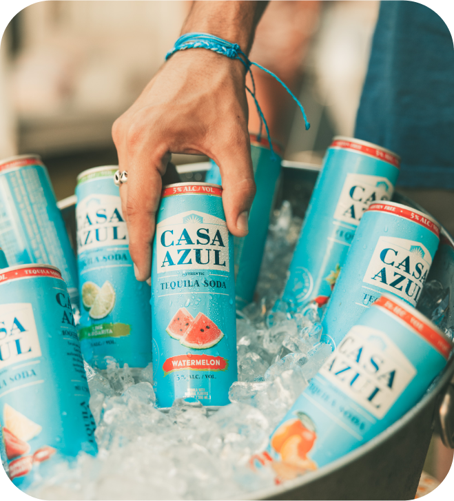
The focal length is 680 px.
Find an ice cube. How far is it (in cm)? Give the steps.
Pixel: (279, 335)
Endpoints: (264, 348), (294, 321)
Size in pixels = sqrt((294 - 264)**2 + (348 - 321)**2) = 40 px
Actual size ~ 3.1 cm
Distance from the camera = focal length * actual size / size in pixels = 680 * 3.1 / 40 = 52.7 cm
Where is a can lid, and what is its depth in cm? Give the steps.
Pixel: (407, 214)
Endpoints: (371, 203), (440, 226)
Size in pixels = sqrt((440 - 371)**2 + (226 - 203)**2) = 73 px
Actual size ~ 5.0 cm
Distance from the camera = focal length * actual size / size in pixels = 680 * 5.0 / 73 = 46.6 cm
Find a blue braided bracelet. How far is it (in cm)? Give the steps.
Pixel: (233, 55)
Endpoints: (187, 33), (308, 127)
Size in pixels = sqrt((308 - 187)**2 + (127 - 33)**2) = 153 px
Actual size ~ 11.5 cm
Distance from the camera = focal length * actual size / size in pixels = 680 * 11.5 / 153 = 51.1 cm
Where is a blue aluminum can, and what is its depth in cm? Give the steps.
Pixel: (193, 296)
Endpoints: (191, 182), (195, 397)
Size in pixels = sqrt((195 - 191)**2 + (397 - 182)**2) = 215 px
Actual size ~ 14.7 cm
Distance from the camera = focal length * actual size / size in pixels = 680 * 14.7 / 215 = 46.5 cm
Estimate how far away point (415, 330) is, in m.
0.395
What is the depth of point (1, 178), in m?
0.542
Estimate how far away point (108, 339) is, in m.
0.504
